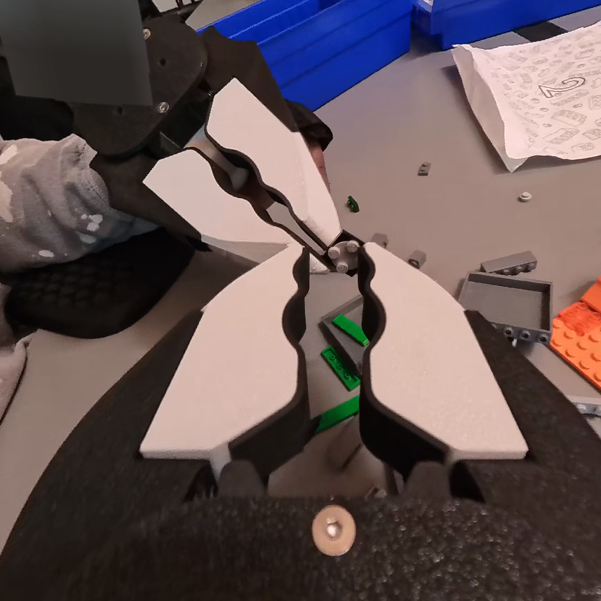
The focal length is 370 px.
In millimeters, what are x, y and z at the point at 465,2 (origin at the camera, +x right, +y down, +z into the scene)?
(217, -392, 432)

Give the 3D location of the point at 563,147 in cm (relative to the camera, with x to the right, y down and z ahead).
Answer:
(22.2, -12.9, 28.0)

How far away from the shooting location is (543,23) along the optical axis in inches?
17.70

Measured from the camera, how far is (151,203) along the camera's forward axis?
0.549 ft

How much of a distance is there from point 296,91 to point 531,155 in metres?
0.28

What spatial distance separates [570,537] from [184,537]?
54 millimetres

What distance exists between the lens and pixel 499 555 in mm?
48

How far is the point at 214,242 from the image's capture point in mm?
159

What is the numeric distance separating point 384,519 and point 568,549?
2.6 centimetres

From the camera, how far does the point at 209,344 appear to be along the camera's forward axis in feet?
0.29

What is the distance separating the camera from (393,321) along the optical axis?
90mm

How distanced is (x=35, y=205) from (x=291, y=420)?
327 mm

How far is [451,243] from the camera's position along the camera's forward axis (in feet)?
0.84

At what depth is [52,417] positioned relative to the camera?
0.878 ft

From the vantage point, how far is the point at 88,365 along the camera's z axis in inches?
11.38

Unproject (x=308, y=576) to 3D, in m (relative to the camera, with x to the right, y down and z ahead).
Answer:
(0.001, 0.034, 0.048)
